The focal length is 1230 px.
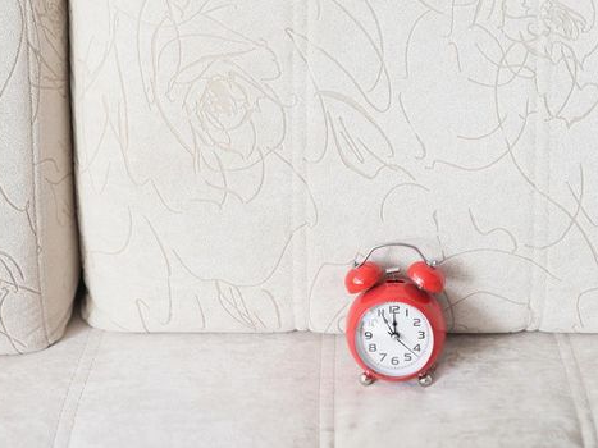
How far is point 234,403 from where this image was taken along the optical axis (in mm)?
1292

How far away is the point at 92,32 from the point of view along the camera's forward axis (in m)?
1.35

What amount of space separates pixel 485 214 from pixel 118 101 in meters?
0.41

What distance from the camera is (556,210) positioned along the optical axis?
4.38 ft

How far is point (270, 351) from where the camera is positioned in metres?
1.39

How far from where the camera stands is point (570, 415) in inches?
49.4

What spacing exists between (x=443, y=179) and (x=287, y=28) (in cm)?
23

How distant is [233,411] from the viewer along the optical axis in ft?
4.19

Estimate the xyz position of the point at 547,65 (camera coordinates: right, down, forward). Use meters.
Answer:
(0.27, -0.17, 1.30)

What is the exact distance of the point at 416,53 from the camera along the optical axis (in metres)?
1.31

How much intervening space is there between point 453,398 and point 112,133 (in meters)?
0.46

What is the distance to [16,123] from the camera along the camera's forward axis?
133cm

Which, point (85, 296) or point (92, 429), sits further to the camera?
point (85, 296)

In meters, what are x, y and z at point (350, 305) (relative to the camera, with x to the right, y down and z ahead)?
(0.06, 0.09, 1.39)

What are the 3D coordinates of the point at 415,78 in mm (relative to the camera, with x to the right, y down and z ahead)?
(124, -155, 1311)

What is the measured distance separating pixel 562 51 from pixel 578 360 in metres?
0.34

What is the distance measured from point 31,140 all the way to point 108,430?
32 centimetres

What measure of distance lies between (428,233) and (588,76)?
242 millimetres

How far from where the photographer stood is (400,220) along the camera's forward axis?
134 centimetres
